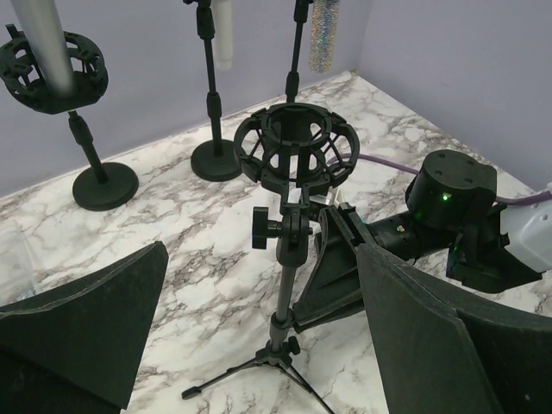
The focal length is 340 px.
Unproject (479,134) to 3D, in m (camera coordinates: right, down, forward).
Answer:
(0.453, -0.171, 0.752)

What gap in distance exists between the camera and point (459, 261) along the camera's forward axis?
34.4 centimetres

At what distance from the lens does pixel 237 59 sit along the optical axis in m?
0.695

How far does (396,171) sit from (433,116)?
0.254m

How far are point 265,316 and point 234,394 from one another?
0.346 ft

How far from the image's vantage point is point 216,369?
1.401ft

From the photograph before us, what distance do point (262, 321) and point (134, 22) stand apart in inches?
19.95

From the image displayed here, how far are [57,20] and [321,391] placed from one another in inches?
19.55

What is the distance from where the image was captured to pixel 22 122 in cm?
53.3

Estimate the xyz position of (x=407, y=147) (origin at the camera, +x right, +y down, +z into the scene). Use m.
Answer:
(0.281, -0.139, 0.732)

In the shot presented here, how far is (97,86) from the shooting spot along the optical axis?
398 mm

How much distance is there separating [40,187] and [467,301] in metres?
0.703

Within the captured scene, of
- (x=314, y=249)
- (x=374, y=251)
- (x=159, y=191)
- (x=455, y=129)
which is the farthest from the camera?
(x=455, y=129)

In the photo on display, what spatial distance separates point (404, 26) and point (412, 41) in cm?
4.1

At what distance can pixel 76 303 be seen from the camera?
0.083 meters

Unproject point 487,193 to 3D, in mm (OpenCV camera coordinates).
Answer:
(187, -16, 299)

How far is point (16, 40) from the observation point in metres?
0.364

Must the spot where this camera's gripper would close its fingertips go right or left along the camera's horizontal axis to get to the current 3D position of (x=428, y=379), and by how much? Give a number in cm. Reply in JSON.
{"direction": "right", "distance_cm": 4.3}

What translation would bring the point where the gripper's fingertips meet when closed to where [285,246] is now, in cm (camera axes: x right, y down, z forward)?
(1.1, 0.4, 6.6)

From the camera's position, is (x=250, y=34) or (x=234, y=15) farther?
(x=250, y=34)

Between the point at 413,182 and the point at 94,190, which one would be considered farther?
the point at 94,190

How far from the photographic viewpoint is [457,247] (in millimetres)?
349

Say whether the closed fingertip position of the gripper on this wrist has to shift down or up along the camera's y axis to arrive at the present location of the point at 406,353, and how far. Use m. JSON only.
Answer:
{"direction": "down", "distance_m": 0.022}

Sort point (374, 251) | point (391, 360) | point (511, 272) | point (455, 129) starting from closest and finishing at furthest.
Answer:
point (391, 360)
point (374, 251)
point (511, 272)
point (455, 129)

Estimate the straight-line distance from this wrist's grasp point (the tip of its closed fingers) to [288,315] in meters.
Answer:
0.184

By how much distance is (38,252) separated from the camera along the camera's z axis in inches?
20.33

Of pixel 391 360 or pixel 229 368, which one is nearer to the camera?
pixel 391 360
